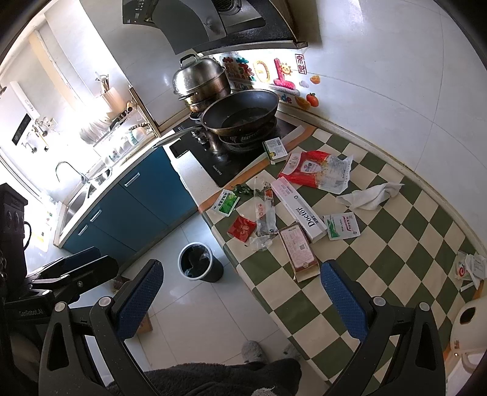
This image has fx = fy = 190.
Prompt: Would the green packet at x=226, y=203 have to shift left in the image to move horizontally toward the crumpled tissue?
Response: no

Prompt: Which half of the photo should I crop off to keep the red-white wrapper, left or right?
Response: left

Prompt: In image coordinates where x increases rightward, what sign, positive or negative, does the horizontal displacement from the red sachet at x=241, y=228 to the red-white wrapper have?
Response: positive

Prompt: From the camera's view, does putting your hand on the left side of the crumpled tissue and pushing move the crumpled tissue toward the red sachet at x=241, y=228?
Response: no

